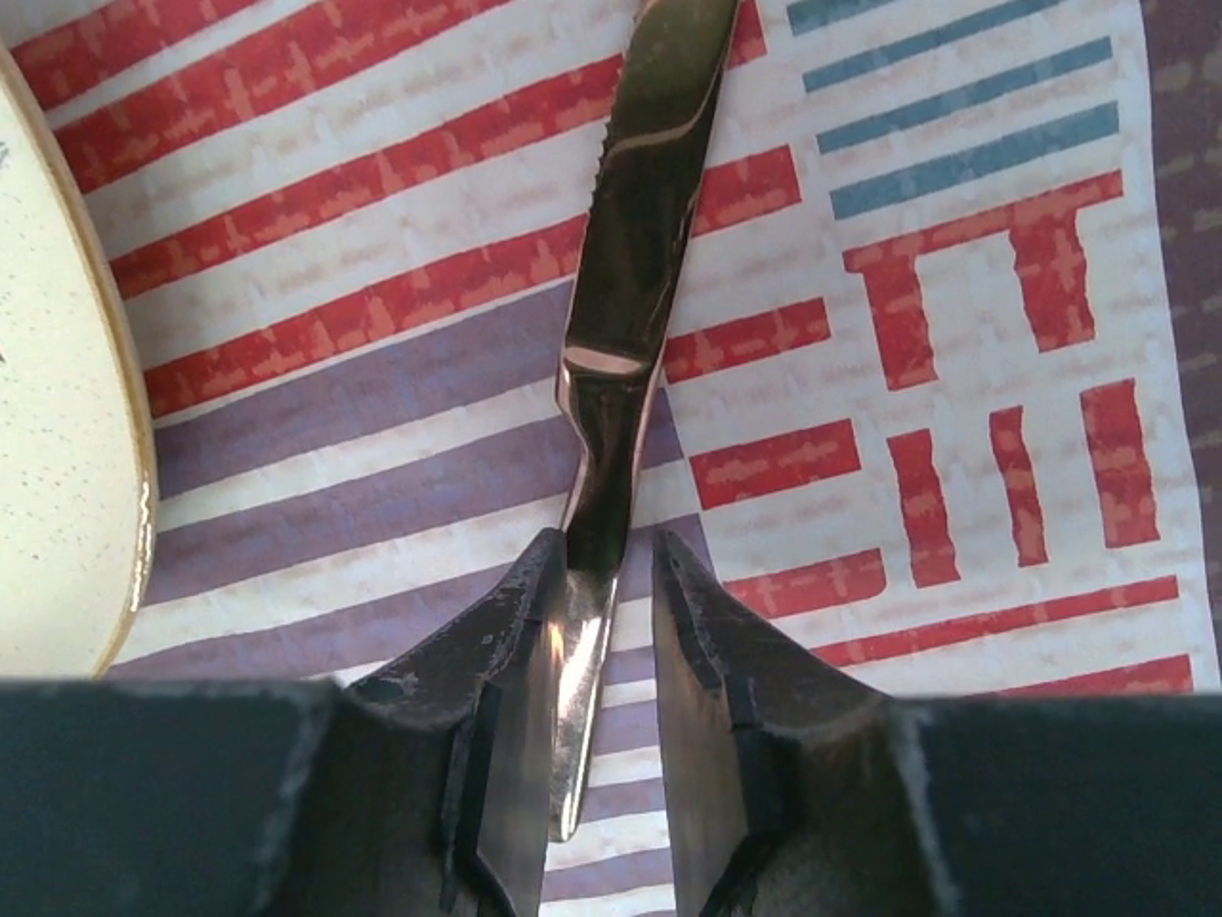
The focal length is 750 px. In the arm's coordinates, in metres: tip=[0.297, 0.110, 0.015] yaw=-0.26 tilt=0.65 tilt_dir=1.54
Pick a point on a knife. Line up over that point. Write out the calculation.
Knife: pixel (646, 186)
Where the gripper would land: (609, 538)
Error right in the picture ≈ 0.007 m
Error up in the picture ≈ 0.068 m
Picture right, in the arm's axes = (cos(yaw), sin(yaw)) = (cos(-0.26), sin(-0.26)) = (0.966, -0.257)
Picture up, in the arm's axes = (-sin(yaw), cos(yaw)) = (0.257, 0.966)
Move = error right * picture right + error up * picture up = 0.007 * (0.966, -0.257) + 0.068 * (0.257, 0.966) = (0.024, 0.064) m
New position = tip + move = (0.297, 0.110) + (0.024, 0.064) = (0.321, 0.174) m
Distance to move = sqrt(0.024^2 + 0.064^2) = 0.068 m
Lined up to begin with (within 0.02 m)? 0.068 >= 0.02, so no
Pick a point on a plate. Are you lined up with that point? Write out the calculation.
Plate: pixel (79, 472)
Where the gripper would land: (609, 538)
Error right in the picture ≈ -0.114 m
Error up in the picture ≈ 0.011 m
Picture right, in the arm's axes = (cos(yaw), sin(yaw)) = (cos(-0.26), sin(-0.26)) = (0.966, -0.257)
Picture up, in the arm's axes = (-sin(yaw), cos(yaw)) = (0.257, 0.966)
Move = error right * picture right + error up * picture up = -0.114 * (0.966, -0.257) + 0.011 * (0.257, 0.966) = (-0.107, 0.040) m
New position = tip + move = (0.297, 0.110) + (-0.107, 0.040) = (0.190, 0.150) m
Distance to move = sqrt((-0.107)^2 + 0.040^2) = 0.114 m
Lined up (within 0.02 m)? 0.114 >= 0.02, so no
